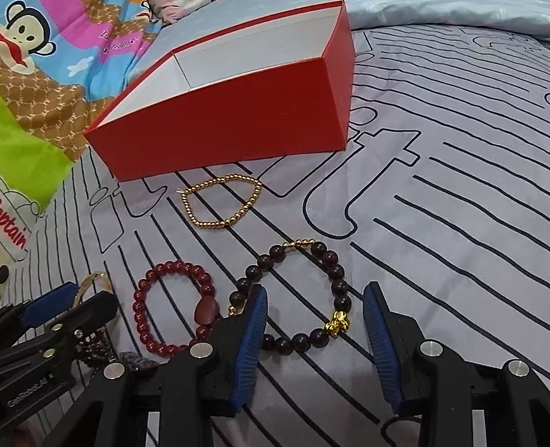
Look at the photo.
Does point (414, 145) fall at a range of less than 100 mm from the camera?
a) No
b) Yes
a)

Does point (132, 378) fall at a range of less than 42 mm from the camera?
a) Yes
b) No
b)

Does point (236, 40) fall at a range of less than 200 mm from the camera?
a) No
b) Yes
a)

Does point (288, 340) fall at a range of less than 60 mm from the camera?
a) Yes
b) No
b)

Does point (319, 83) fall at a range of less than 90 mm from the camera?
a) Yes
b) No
b)

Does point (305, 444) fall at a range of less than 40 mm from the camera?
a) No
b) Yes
a)

